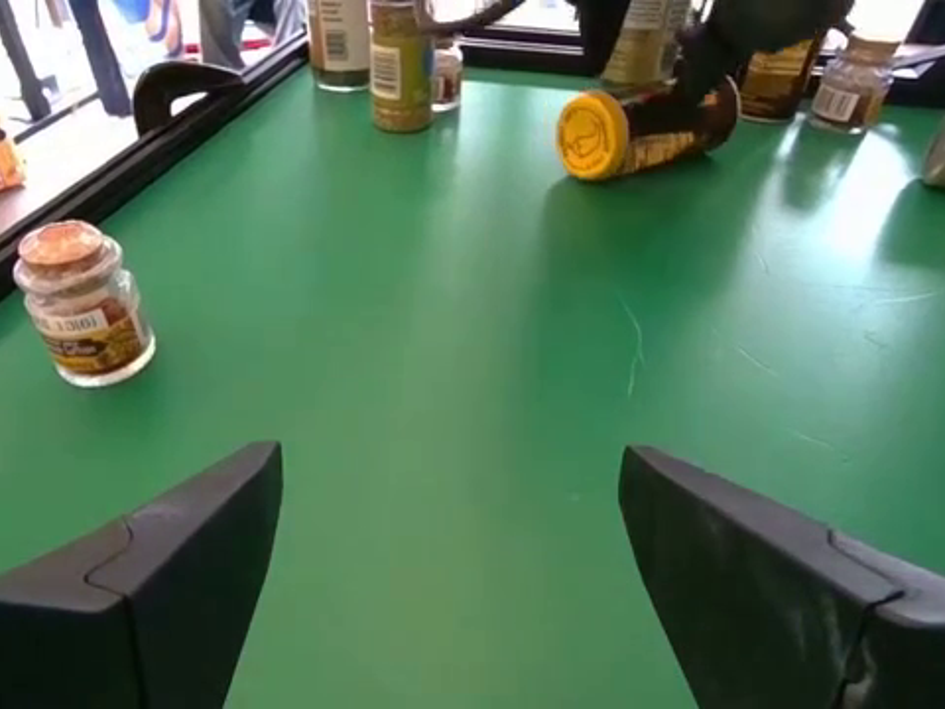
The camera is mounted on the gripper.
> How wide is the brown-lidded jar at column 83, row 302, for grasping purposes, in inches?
About 1.6 in, judging by the image.
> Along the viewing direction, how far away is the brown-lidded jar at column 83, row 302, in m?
Close to 0.241 m.
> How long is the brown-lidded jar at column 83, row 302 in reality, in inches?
That's around 2.6 in.
